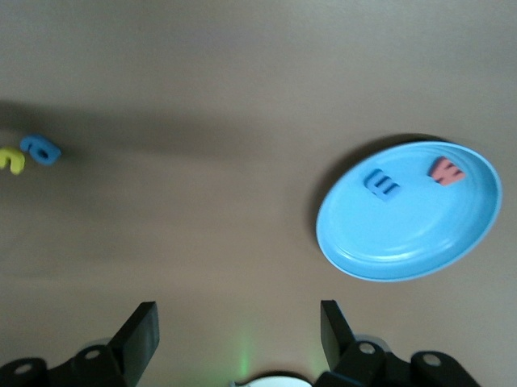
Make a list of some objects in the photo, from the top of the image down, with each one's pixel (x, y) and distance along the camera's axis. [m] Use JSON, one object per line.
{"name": "blue letter", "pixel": [42, 150], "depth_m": 0.322}
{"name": "yellow letter", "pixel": [13, 156], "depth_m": 0.320}
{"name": "red letter", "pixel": [443, 171], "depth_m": 0.323}
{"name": "blue letter", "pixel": [378, 183], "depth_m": 0.337}
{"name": "blue oval plate", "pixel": [411, 210], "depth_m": 0.364}

